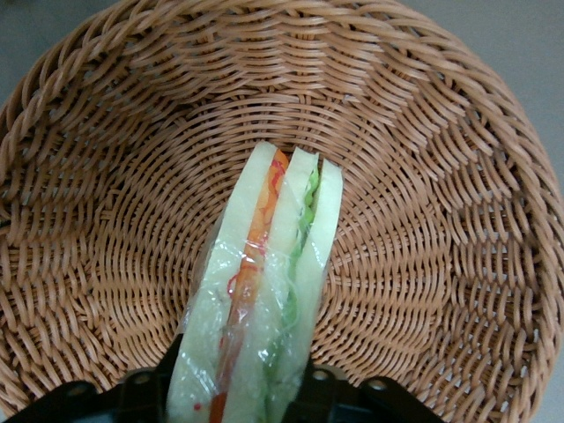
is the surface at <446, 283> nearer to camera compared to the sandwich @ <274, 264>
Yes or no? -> no
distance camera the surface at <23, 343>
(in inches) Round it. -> Its depth is about 7in.
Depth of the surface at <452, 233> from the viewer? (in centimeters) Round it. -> The camera is 19cm from the surface at <452, 233>.
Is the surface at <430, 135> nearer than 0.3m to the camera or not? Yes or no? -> yes
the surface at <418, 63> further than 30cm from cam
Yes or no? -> no
